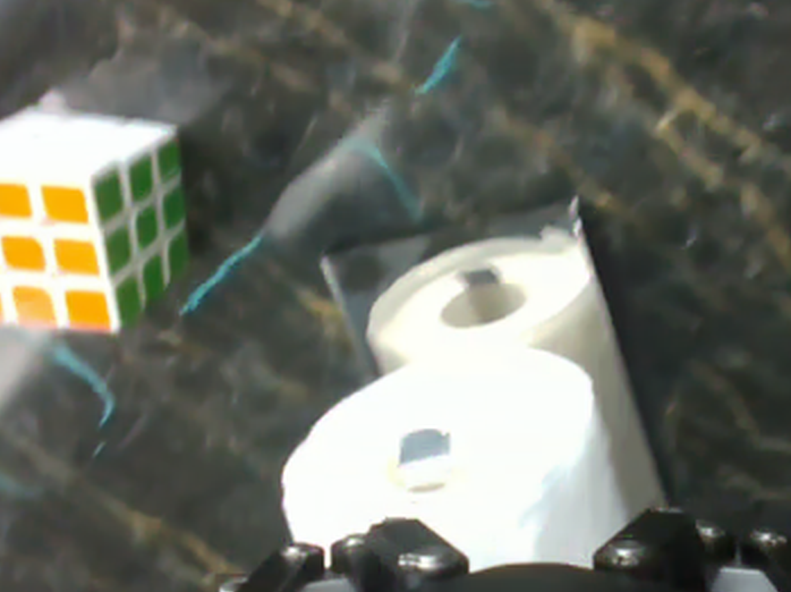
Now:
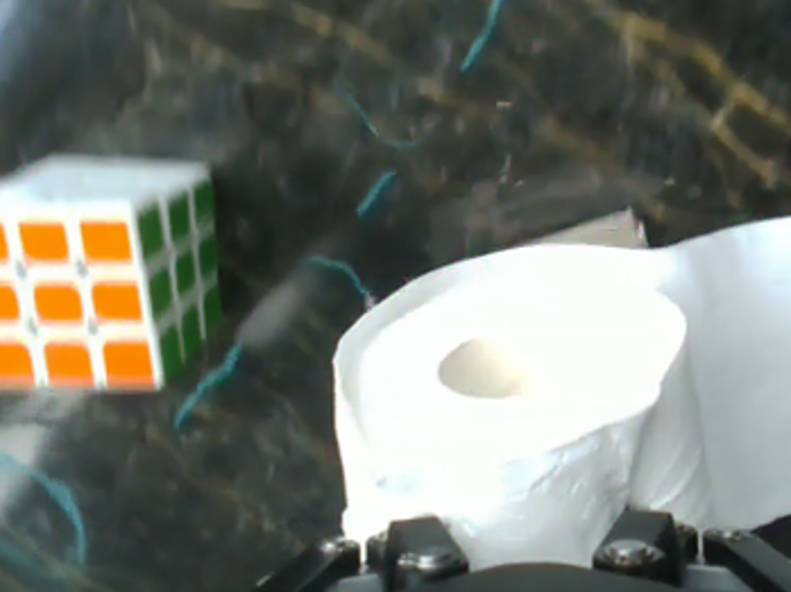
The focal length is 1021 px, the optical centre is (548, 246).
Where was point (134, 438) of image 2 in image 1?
[111, 359]
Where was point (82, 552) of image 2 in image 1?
[67, 450]
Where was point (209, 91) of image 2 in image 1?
[176, 59]
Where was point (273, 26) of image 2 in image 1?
[236, 4]
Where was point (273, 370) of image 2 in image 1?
[237, 311]
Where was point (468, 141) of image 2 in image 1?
[422, 123]
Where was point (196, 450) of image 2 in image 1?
[167, 374]
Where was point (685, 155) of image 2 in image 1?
[631, 152]
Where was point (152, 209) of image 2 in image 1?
[112, 175]
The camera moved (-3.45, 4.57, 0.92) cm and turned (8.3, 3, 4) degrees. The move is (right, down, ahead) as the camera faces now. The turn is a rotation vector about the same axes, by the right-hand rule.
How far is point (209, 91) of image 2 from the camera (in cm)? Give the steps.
Match in image 1: (176, 59)
Lens distortion: small
With the camera's turn undone = (176, 59) rotated by (-8.3, -3, -4) degrees = (113, 235)
Shift in y = 235 - 91 = 144 px
Pixels from centre = 235 - 246 = -11 px
Depth = (focal length · move down - pixels from centre · move ahead) / shift = (1021 · 4.57 - (-11) · 0.92) / 144 = (4665.97 - (-10.12)) / 144 = 4676.09 / 144 = 32.5 cm
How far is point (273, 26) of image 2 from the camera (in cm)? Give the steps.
Match in image 1: (236, 4)
Lens distortion: small
With the camera's turn undone = (236, 4) rotated by (-8.3, -3, -4) degrees = (173, 177)
Shift in y = 177 - 26 = 151 px
Pixels from centre = 177 - 246 = -69 px
Depth = (focal length · move down - pixels from centre · move ahead) / shift = (1021 · 4.57 - (-69) · 0.92) / 151 = (4665.97 - (-63.48)) / 151 = 4729.45 / 151 = 31.3 cm
